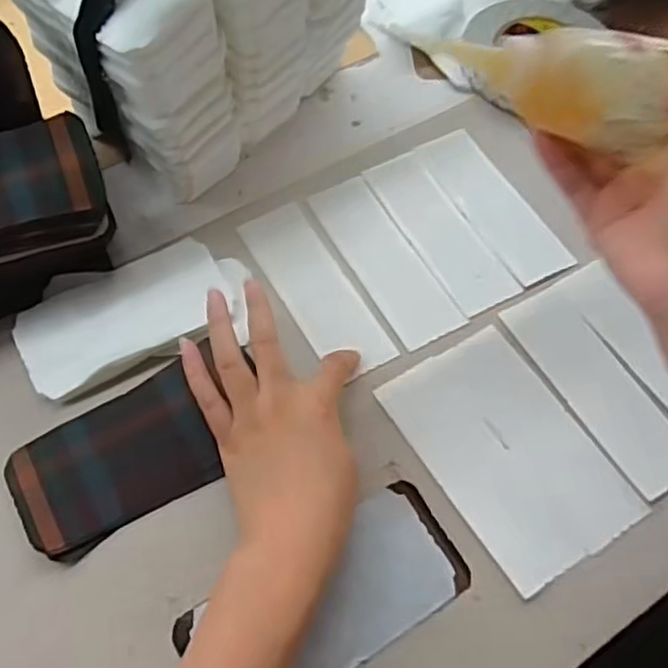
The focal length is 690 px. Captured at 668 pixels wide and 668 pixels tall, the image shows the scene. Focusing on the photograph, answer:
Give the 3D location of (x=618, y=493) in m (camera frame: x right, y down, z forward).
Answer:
(0.173, 0.096, 0.465)

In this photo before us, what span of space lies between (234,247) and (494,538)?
26.1cm

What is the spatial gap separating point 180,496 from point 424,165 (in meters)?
0.324

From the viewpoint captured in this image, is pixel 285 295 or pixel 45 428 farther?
pixel 285 295

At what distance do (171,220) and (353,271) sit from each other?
0.477 feet

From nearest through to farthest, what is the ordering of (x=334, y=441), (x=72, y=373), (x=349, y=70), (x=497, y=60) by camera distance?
(x=497, y=60), (x=334, y=441), (x=72, y=373), (x=349, y=70)

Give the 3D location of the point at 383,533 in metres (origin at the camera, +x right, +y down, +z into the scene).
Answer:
(0.028, 0.118, 0.438)

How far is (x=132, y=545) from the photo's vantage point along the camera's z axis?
1.368ft

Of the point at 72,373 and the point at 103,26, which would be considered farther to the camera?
the point at 72,373

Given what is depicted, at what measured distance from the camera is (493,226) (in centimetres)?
54.8

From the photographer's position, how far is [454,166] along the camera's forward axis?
22.48 inches

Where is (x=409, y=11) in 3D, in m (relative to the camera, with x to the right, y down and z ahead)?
(0.070, -0.301, 0.628)

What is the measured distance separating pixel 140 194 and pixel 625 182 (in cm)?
34.3

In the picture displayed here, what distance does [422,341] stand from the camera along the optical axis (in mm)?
498

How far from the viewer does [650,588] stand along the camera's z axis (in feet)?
1.463

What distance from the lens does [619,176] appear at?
414 mm

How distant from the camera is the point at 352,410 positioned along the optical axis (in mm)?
470

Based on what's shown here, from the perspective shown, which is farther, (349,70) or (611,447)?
(349,70)

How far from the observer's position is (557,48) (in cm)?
35.4

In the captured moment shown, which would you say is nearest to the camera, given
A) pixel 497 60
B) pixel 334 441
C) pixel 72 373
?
pixel 497 60

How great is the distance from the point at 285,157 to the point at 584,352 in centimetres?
27.0

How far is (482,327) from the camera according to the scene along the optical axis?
0.508m

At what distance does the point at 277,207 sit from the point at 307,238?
0.037 meters
